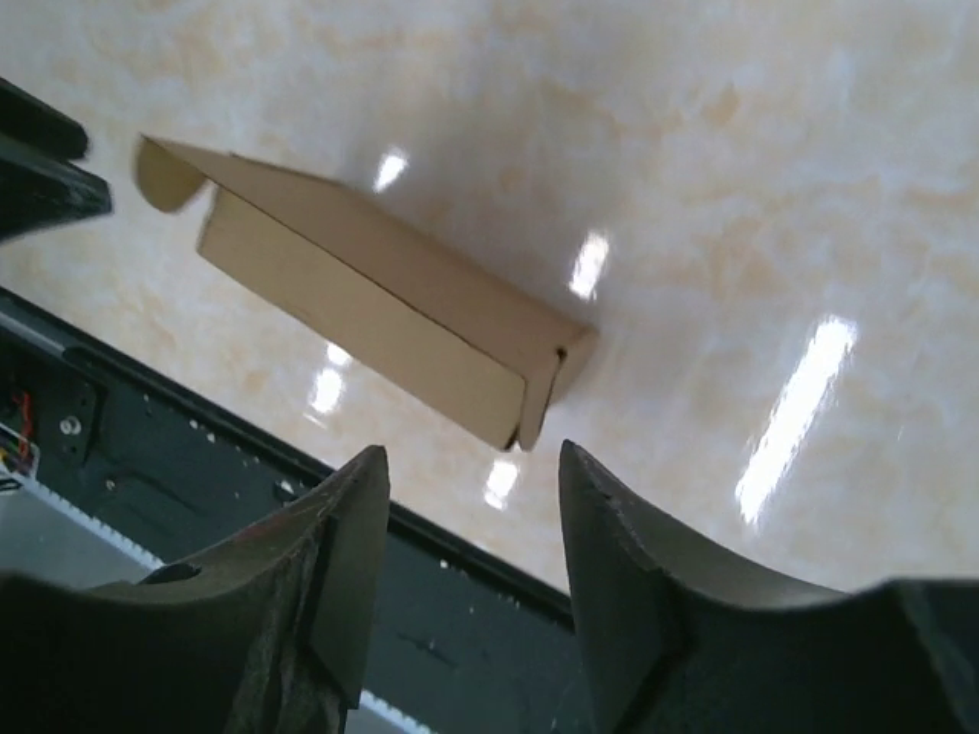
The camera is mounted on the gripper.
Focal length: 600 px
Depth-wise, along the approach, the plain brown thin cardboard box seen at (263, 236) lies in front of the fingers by 143 millimetres.
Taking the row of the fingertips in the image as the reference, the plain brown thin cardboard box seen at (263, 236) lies above it.
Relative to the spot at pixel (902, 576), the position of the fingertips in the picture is higher.
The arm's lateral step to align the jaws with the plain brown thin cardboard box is 99 millimetres to the left.
